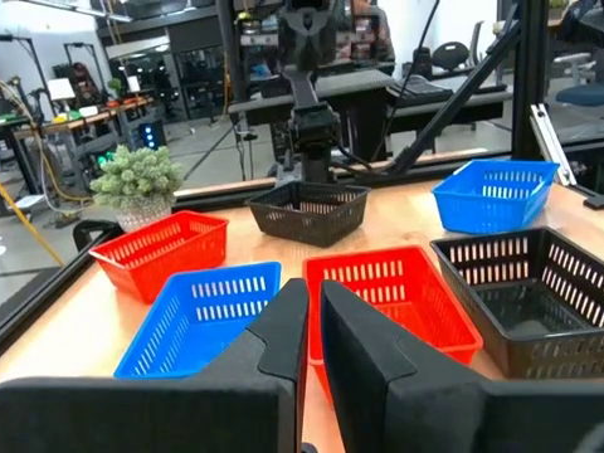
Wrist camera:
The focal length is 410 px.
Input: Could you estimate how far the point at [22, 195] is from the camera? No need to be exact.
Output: 425 centimeters.
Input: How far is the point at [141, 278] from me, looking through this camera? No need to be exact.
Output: 45 centimeters.
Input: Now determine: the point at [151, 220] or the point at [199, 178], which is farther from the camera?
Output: The point at [199, 178].
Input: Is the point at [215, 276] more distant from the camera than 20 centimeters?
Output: Yes.
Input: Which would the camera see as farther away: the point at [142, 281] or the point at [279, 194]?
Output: The point at [279, 194].
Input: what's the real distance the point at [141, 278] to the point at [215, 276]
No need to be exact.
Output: 11 centimeters.
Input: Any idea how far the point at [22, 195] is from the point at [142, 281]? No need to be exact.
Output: 480 centimeters.
